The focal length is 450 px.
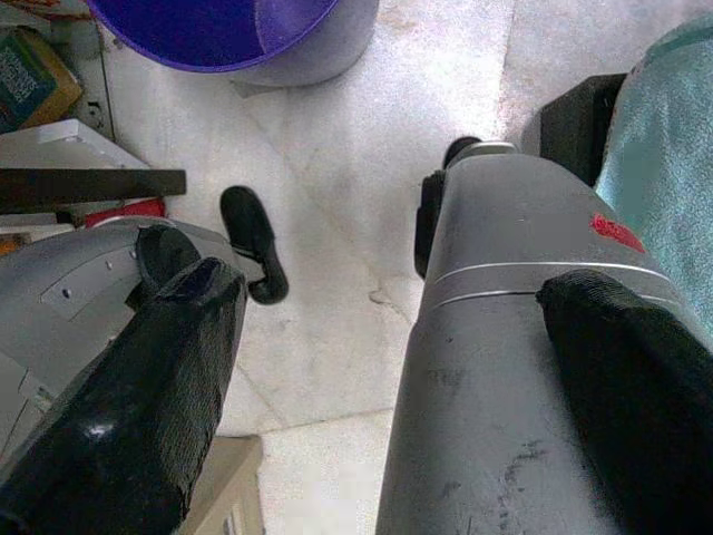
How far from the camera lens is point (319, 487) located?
75.9 centimetres

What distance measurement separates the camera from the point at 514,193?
180 mm

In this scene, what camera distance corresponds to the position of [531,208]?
0.17 metres

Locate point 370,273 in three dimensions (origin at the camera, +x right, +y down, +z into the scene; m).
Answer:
(0.023, 0.015, 0.666)

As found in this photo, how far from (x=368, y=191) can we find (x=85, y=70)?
0.45m

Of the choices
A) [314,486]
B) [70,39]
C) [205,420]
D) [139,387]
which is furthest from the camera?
[314,486]

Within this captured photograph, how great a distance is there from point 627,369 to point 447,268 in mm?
85

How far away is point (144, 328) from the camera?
6.9 cm

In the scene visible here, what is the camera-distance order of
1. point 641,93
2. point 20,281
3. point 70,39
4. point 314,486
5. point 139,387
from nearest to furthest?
point 139,387
point 20,281
point 641,93
point 70,39
point 314,486

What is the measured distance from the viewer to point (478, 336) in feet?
0.37

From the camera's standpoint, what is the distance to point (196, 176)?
675 millimetres

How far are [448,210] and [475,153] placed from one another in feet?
0.38

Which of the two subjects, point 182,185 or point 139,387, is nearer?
point 139,387

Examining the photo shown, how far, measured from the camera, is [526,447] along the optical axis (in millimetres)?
85

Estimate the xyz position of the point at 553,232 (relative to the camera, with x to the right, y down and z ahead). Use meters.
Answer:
(0.067, -0.010, 0.153)

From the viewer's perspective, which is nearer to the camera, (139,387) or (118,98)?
(139,387)

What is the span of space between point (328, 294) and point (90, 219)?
0.36m

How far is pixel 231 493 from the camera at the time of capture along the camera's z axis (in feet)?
2.11

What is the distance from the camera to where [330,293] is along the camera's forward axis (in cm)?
68.2

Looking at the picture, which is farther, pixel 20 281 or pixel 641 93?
pixel 641 93

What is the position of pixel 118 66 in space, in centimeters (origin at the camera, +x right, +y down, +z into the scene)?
(-34.3, -28.7, 66.2)

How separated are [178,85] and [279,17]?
17.5 centimetres

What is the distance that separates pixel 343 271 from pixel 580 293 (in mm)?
590
